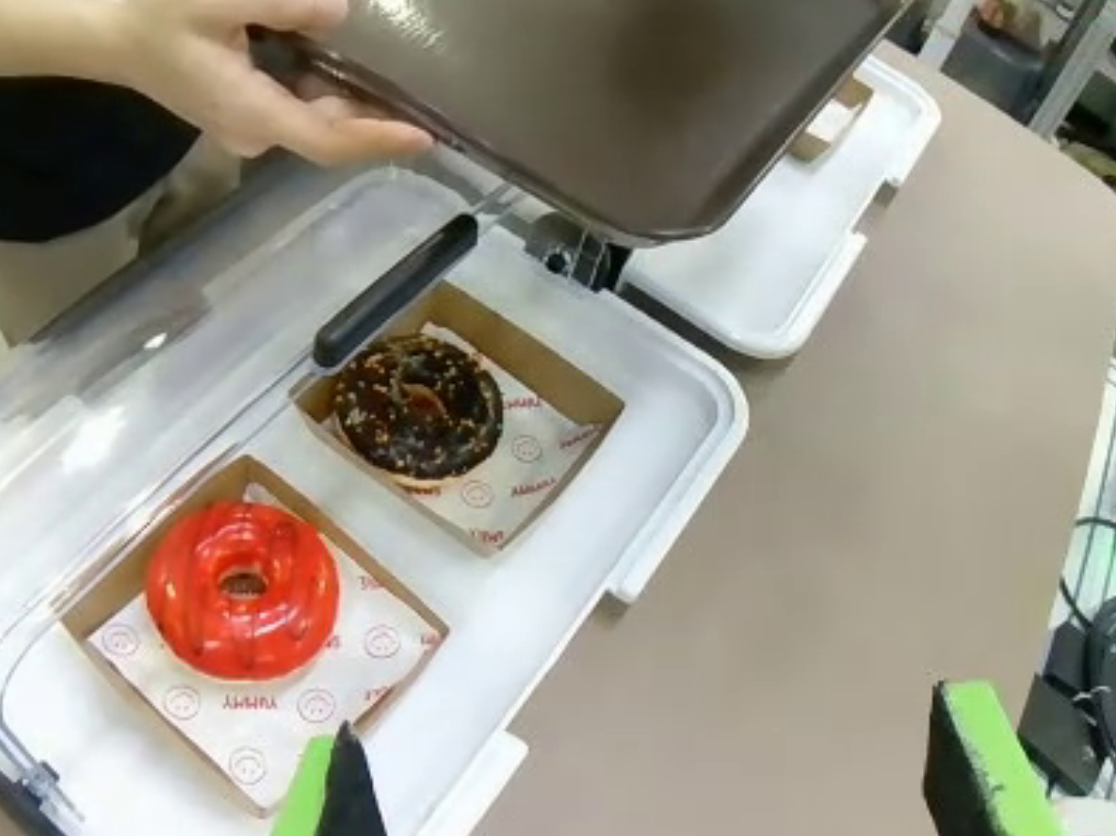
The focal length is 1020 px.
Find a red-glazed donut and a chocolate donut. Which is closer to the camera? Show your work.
Red-glazed donut: at (241, 583), depth ≈ 49.7 cm
Chocolate donut: at (419, 408), depth ≈ 59.5 cm
Depths: 49.7 < 59.5
Answer: red-glazed donut
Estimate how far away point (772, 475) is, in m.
0.718
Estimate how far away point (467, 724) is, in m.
0.511
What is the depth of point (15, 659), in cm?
43.4
